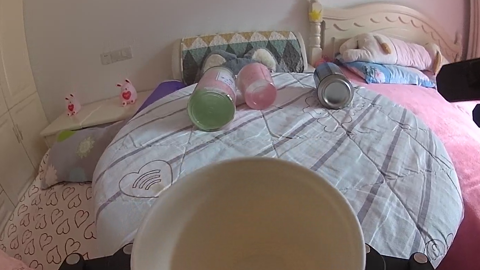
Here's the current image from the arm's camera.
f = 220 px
How wide is the pink cup @ (x=254, y=79) from the gripper's point of view? A rough figure will do.
Answer: 54 millimetres.
distance from the white paper cup @ (x=248, y=256) to the pink cup @ (x=254, y=79)? A rough figure will do.
Answer: 293 millimetres.
Which is farther from the spot the photo was taken from, the pink cup @ (x=254, y=79) or the white paper cup @ (x=248, y=256)?
Answer: The pink cup.
